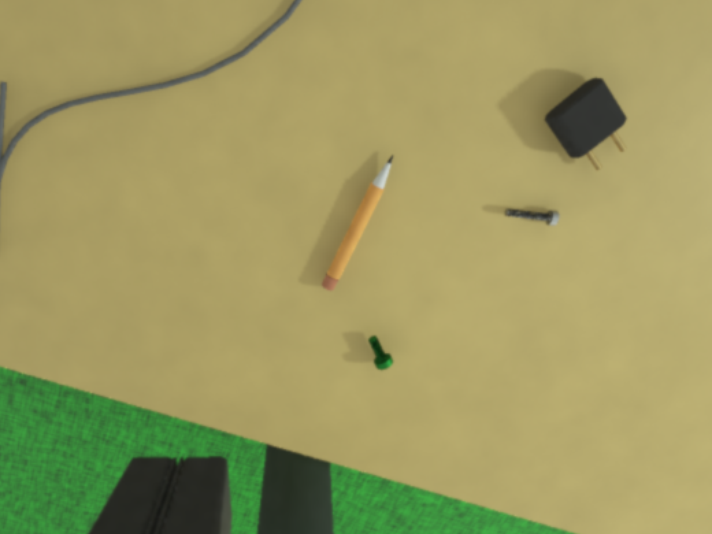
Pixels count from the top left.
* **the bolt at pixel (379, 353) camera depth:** 0.44 m
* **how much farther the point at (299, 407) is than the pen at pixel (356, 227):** 0.07 m
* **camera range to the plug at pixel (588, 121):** 0.38 m
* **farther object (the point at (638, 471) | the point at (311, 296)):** the point at (638, 471)
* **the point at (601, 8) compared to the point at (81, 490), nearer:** the point at (601, 8)
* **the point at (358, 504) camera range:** 1.31 m
